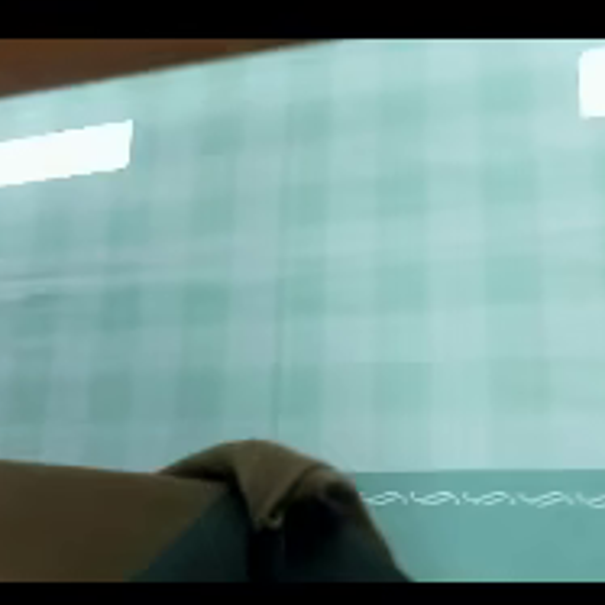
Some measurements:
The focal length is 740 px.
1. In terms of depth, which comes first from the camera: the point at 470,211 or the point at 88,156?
the point at 470,211
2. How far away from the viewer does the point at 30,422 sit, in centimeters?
61.0 cm
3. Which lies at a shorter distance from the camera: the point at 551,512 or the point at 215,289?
the point at 551,512
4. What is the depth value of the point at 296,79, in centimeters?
65.5 cm
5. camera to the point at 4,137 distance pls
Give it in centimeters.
72.4 cm
